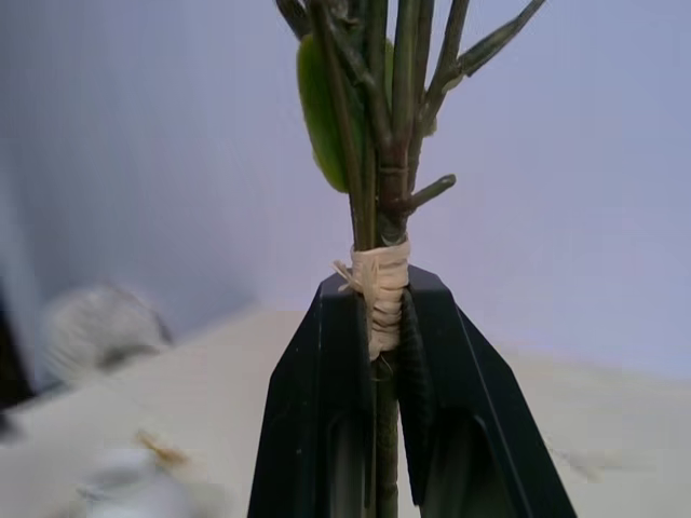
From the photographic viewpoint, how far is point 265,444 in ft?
0.198

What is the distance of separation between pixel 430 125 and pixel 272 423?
2.25 inches

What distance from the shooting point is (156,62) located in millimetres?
820

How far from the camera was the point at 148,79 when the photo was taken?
32.93 inches

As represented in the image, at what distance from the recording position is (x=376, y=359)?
79 mm

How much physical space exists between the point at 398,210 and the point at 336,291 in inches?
0.72

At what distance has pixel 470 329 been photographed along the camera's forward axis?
7.0 centimetres

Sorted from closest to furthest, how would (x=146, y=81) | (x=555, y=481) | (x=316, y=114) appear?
(x=555, y=481), (x=316, y=114), (x=146, y=81)

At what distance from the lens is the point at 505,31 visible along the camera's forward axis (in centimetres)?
8.4

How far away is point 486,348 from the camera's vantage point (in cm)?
6.7

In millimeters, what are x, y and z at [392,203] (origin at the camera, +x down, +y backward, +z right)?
(-10, -75, 9)

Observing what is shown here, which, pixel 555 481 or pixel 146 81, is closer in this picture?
pixel 555 481

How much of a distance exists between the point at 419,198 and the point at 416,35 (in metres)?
0.027

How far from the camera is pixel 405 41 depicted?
0.069m

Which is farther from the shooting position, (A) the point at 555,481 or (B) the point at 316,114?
(B) the point at 316,114

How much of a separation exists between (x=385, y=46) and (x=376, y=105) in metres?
0.011

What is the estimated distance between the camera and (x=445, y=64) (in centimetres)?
7.9

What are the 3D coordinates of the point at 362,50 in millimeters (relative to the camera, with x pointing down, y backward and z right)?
(-34, -69, 4)

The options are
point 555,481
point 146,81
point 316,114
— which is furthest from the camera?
point 146,81

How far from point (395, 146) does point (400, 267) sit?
0.021 meters

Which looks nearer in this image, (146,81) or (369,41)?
(369,41)

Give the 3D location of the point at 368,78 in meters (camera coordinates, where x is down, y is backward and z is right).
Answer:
(-0.029, -0.068, 0.005)
